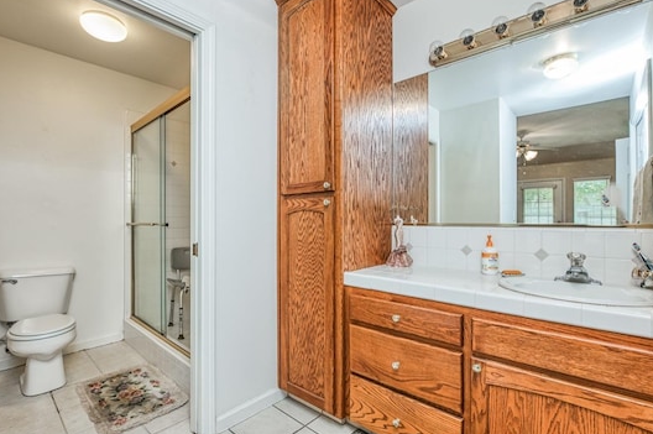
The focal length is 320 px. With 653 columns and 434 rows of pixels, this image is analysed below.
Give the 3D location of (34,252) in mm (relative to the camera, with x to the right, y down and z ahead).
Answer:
(-2222, 270, 2244)

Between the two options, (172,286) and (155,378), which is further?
(172,286)

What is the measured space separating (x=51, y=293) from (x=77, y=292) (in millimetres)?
315

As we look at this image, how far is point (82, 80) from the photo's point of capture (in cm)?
245

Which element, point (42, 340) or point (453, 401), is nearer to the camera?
point (453, 401)

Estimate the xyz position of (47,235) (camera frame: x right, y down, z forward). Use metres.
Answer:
(-2.18, 0.14, 2.31)

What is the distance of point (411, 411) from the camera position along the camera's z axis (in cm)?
140

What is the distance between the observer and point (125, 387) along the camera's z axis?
77.1 inches

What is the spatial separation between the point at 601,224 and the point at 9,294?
341cm

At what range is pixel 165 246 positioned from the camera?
8.30 feet

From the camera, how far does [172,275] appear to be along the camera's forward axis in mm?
2535

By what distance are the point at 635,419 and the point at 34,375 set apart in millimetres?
2831

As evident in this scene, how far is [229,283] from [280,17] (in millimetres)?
1577

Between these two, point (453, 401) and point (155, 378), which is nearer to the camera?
point (453, 401)

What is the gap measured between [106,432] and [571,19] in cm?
296

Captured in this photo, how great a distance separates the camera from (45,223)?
2297 millimetres

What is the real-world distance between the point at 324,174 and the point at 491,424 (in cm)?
121

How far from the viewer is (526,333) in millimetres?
1135

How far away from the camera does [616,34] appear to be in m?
1.41

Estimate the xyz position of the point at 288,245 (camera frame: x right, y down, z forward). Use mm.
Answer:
(-225, 161, 1817)

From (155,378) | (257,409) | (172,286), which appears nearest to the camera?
(257,409)

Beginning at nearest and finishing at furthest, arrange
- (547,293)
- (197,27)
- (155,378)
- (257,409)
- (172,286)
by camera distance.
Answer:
1. (547,293)
2. (197,27)
3. (257,409)
4. (155,378)
5. (172,286)

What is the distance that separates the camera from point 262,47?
178cm
